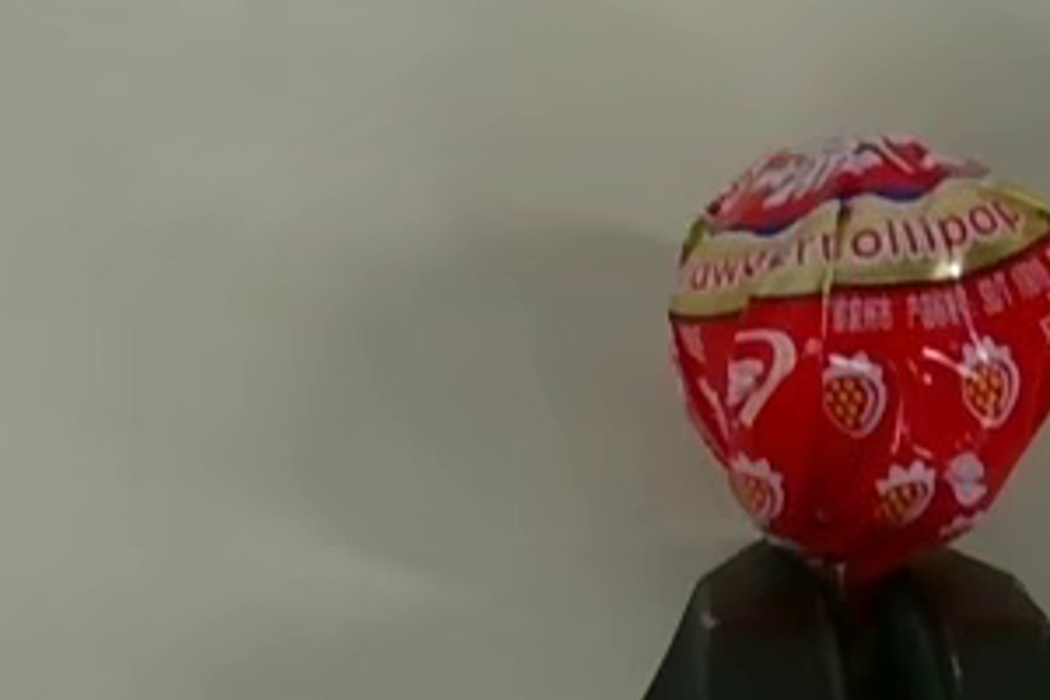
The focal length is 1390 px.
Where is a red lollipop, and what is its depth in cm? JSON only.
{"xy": [869, 351], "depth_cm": 8.2}
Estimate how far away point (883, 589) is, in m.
0.09
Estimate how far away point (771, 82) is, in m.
0.11
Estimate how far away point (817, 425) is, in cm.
8.3
